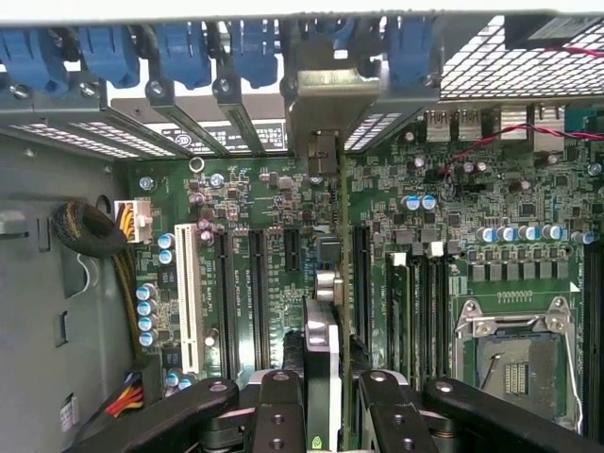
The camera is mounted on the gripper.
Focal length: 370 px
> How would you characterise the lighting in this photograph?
The scene is well lit, so the components inside the case are generally easy to see.
> Range to the gpu at (321, 362)? I need it in cm. Just the number.
12.7
> Estimate the real-world distance between the gpu at (321, 362) and the spot at pixel (369, 295). I need it in cm. Just the number.
10.0
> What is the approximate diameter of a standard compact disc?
A standard compact disc is approximately 12 centimetres in diameter.
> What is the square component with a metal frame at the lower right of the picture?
It is a CPU socket.
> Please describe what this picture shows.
The picture shows the inside of an open computer case, with a robotic gripper holding an upright expansion card over a green motherboard fitted with slots, capacitors and cables.
